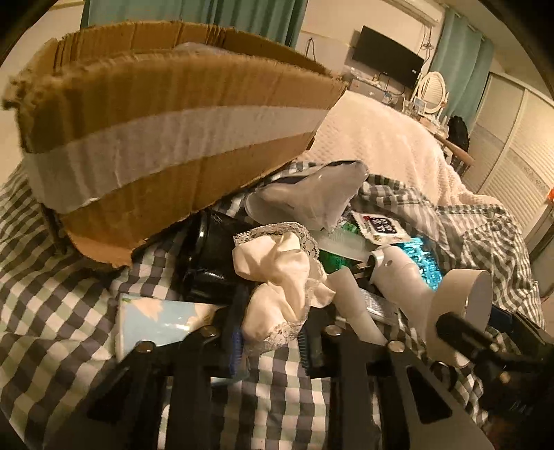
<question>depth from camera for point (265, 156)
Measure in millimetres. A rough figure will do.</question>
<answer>166 millimetres.</answer>
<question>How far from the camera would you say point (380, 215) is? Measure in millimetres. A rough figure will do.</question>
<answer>234 millimetres.</answer>
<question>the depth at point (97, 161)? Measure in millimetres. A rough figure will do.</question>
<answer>52 millimetres.</answer>
